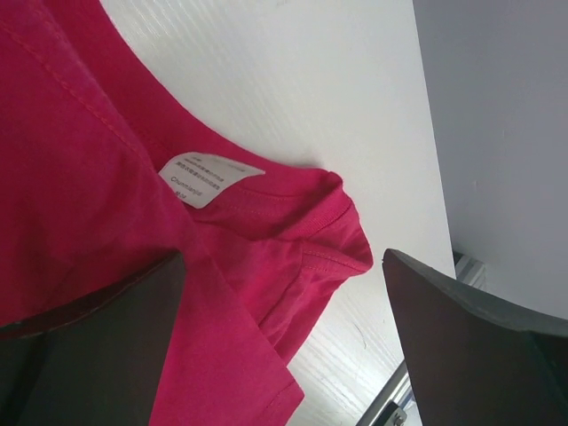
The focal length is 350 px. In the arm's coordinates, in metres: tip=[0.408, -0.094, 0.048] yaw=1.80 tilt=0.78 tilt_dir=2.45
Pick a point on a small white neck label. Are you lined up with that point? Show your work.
Small white neck label: at (198, 177)
Spot straight below the gripper: (253, 239)
Offset right in the image ~ -0.022 m
Offset up in the image ~ 0.034 m
Image right, in the arm's axes = (cos(yaw), sin(yaw)) = (cos(1.80), sin(1.80)) = (-0.227, 0.974)
Image up, in the arm's axes = (-sin(yaw), cos(yaw)) = (-0.974, -0.227)
Move = offset right * image right + offset up * image up = -0.022 * (-0.227, 0.974) + 0.034 * (-0.974, -0.227) = (-0.028, -0.029) m
New position = tip + move = (0.408, -0.094) + (-0.028, -0.029) = (0.380, -0.123) m
Distance to move = sqrt((-0.028)**2 + (-0.029)**2) = 0.040 m
Lined up (within 0.02 m)? 0.040 >= 0.02, so no
